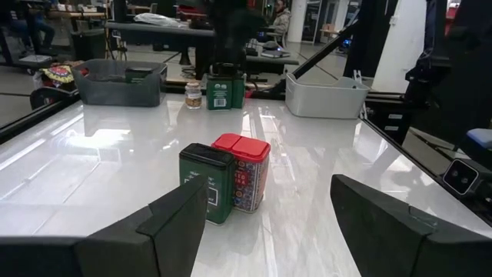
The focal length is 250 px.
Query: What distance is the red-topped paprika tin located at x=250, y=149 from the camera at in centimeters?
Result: 28.9 centimeters
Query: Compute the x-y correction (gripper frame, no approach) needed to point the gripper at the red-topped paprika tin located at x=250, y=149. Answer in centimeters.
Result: Left 0.8 centimeters, down 5.3 centimeters
